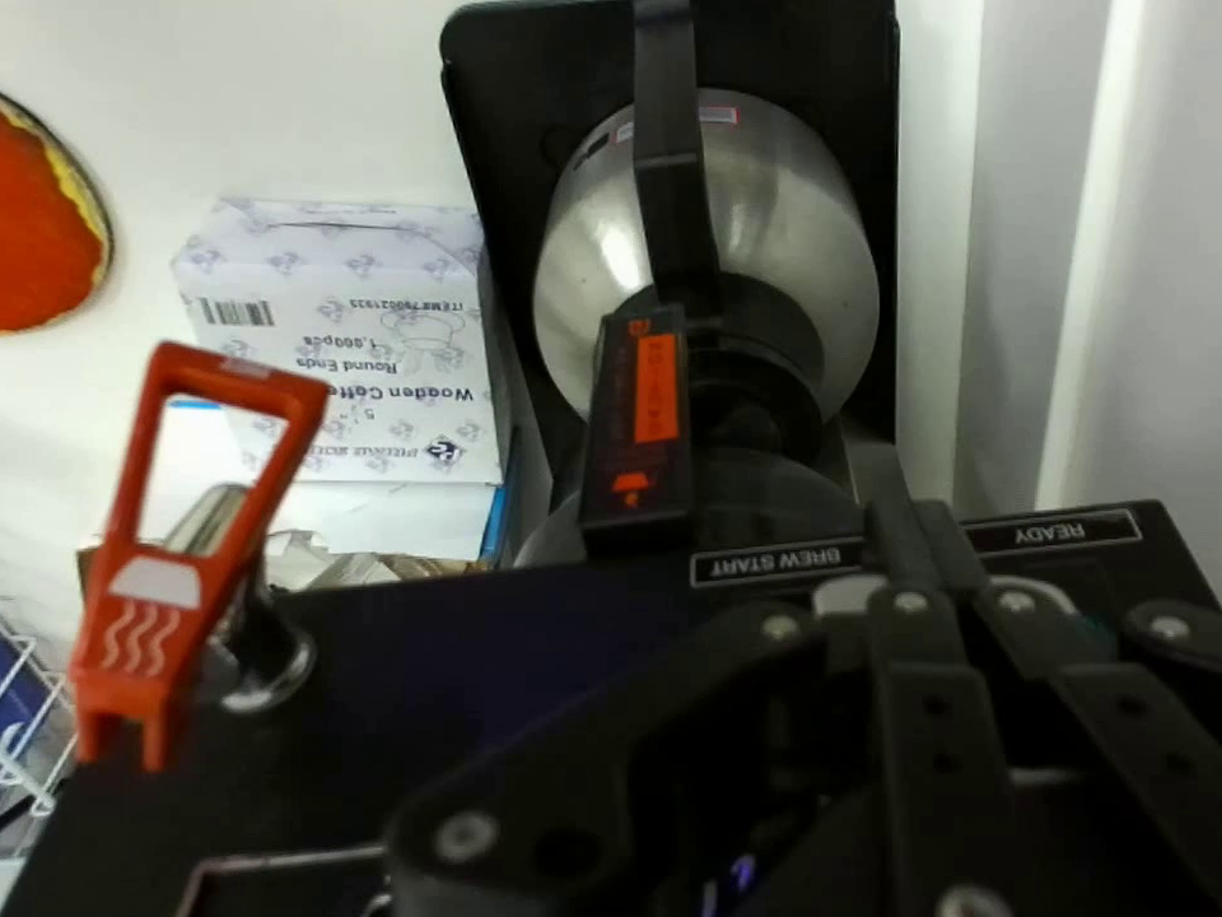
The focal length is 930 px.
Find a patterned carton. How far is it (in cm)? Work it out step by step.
Pixel: (349, 344)
Endpoints: (194, 337), (486, 346)
Apparent size = sqrt((486 - 194)^2 + (346 - 337)^2) = 292 px
Actual size: about 14.6 cm
Depth = focal length * actual size / apparent size = 930 * 14.6 / 292 = 46.5 cm
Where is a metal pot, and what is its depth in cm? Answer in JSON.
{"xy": [769, 190], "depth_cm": 41.7}
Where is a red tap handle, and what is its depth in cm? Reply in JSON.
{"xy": [190, 536], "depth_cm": 14.8}
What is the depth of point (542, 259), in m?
0.43
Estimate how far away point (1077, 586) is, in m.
0.18
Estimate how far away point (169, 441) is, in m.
0.57
